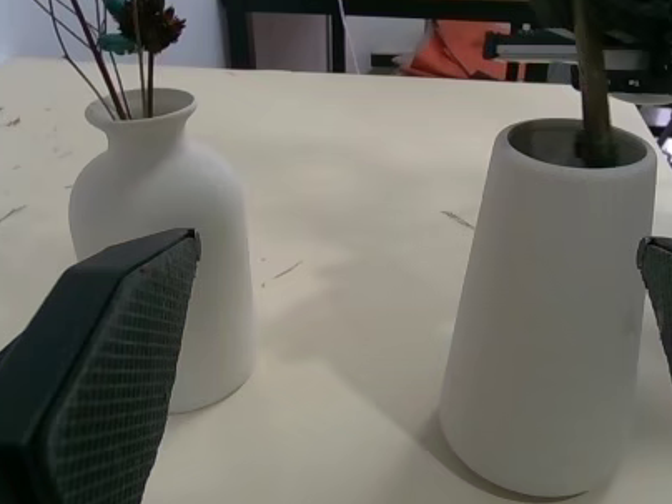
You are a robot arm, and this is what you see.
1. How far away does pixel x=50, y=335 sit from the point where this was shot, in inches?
2.8 in.
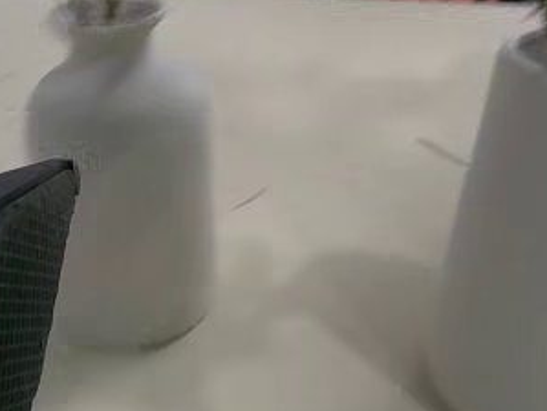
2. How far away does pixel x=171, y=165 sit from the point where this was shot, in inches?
10.9 in.
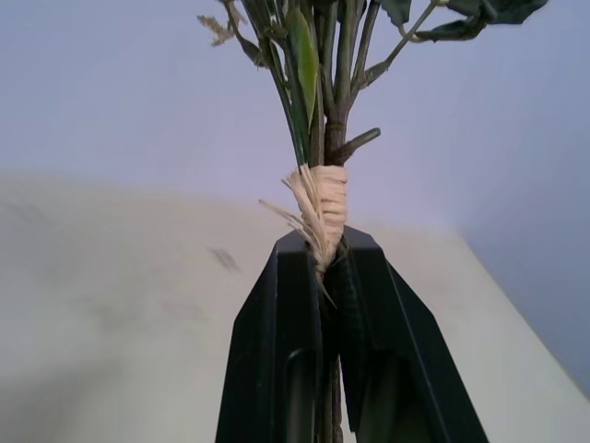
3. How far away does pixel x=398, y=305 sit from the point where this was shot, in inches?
2.6 in.
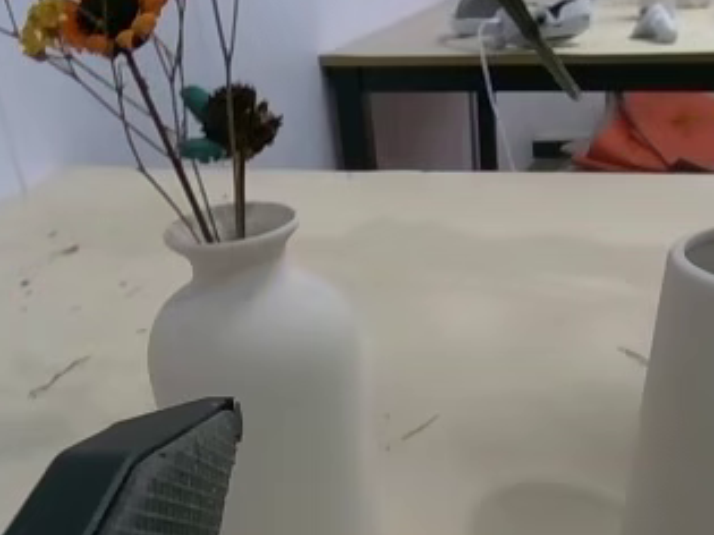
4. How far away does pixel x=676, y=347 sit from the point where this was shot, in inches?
9.5 in.
